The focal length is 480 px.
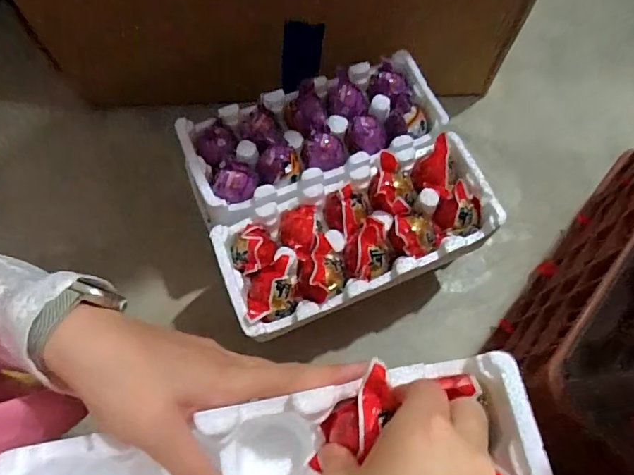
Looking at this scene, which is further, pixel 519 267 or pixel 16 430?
pixel 519 267

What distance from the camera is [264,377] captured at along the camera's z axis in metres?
0.281

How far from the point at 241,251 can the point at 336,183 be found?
0.126 metres

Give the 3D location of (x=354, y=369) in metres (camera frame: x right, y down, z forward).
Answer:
(0.022, 0.078, 0.282)

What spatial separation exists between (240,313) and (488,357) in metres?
0.252

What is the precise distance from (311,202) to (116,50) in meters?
0.383

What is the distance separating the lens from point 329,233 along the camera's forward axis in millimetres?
505

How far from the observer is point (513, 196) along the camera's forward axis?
0.692 meters

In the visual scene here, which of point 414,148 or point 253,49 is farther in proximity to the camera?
point 253,49

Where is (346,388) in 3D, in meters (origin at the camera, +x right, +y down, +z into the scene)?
(0.018, 0.090, 0.283)

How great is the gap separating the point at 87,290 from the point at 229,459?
5.10 inches

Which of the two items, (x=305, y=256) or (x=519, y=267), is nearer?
(x=305, y=256)

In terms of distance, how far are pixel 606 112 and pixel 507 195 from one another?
211mm

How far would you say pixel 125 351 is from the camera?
0.265 meters

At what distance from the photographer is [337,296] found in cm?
48.2

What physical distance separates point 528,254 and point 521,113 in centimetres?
22.8

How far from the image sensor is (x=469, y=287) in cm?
62.4

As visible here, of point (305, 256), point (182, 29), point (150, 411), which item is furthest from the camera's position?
point (182, 29)

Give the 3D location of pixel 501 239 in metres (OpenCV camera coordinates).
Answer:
(0.250, 0.004, 0.648)

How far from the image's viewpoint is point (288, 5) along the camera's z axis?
586 mm

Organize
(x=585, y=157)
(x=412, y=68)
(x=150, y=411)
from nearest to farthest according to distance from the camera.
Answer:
(x=150, y=411)
(x=412, y=68)
(x=585, y=157)

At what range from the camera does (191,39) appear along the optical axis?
64.2 centimetres

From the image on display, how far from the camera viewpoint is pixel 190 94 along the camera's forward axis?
28.29 inches
